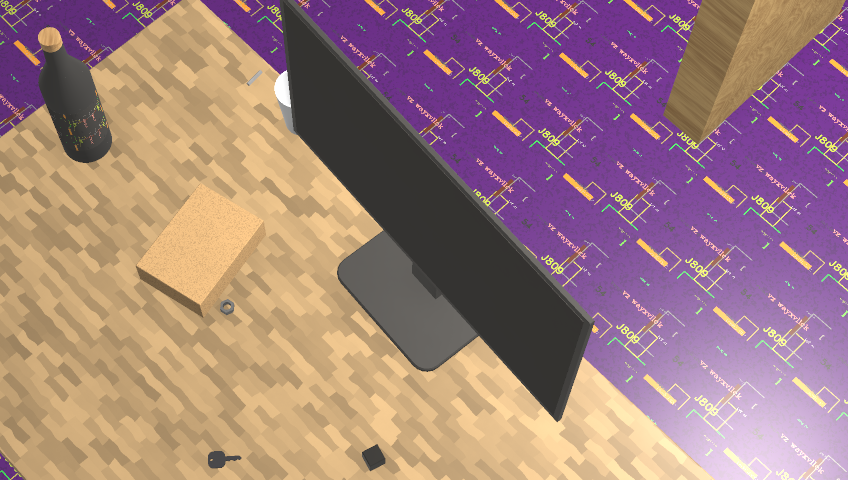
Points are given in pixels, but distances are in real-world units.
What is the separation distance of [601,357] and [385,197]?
38.81 inches

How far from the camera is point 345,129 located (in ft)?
6.79

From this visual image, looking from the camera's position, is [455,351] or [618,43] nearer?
[455,351]

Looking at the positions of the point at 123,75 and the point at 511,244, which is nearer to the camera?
the point at 511,244

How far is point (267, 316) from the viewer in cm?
224.4

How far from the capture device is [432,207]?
1.97 m

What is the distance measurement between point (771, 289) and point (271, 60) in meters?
1.14

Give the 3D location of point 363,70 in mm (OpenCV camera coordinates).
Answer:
(-128, -360, 3223)

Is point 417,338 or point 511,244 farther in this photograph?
point 417,338

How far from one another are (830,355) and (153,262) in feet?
4.68

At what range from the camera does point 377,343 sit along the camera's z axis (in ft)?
7.32

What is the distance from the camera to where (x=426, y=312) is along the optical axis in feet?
7.36

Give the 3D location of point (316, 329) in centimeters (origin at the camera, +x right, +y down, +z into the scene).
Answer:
(-15.8, 13.2, 223.7)

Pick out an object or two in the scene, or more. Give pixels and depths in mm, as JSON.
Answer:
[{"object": "bottle", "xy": [72, 101], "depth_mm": 2177}, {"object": "block", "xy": [373, 457], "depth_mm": 2132}]

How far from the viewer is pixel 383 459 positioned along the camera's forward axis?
6.994 ft

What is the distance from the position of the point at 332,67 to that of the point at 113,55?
0.61m

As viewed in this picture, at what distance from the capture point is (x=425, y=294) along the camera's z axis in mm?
2254

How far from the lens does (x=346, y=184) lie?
222.7 centimetres
